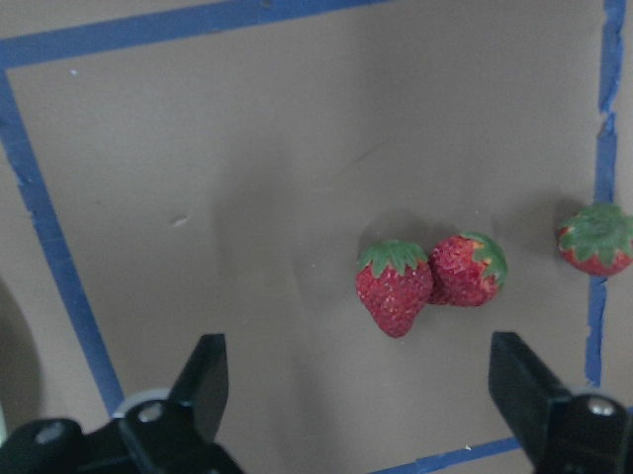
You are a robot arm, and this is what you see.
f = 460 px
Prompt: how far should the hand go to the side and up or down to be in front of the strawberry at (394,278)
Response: 1.5 cm to the right; 1.7 cm up.

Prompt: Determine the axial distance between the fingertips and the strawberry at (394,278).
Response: About 2.6 cm.

